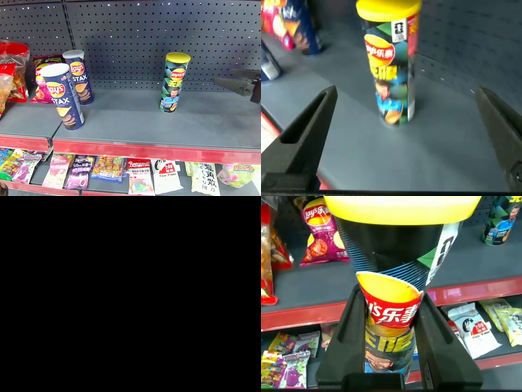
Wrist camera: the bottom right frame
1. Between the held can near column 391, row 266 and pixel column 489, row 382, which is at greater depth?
Pixel column 489, row 382 is further.
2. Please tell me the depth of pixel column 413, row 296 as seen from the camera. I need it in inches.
3.1 in.
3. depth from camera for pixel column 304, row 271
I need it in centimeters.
Close to 46.1 cm.
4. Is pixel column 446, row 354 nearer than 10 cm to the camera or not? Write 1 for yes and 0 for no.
1
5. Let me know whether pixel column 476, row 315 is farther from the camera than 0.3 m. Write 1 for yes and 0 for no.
1
